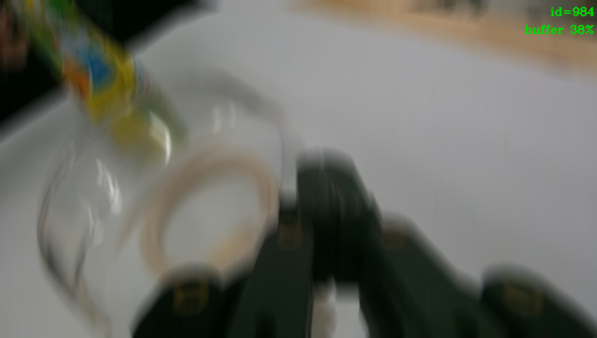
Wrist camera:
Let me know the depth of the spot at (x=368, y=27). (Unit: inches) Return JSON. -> {"answer_in": 15.3}
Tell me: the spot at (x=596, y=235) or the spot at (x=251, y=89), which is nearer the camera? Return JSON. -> {"answer": "spot at (x=596, y=235)"}
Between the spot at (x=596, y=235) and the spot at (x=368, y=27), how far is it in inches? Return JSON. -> {"answer_in": 12.3}
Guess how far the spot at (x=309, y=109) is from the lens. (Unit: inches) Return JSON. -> {"answer_in": 12.8}
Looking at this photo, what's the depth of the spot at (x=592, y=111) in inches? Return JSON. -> {"answer_in": 9.5}
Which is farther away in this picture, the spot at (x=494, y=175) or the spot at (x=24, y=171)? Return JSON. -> {"answer": "spot at (x=24, y=171)"}
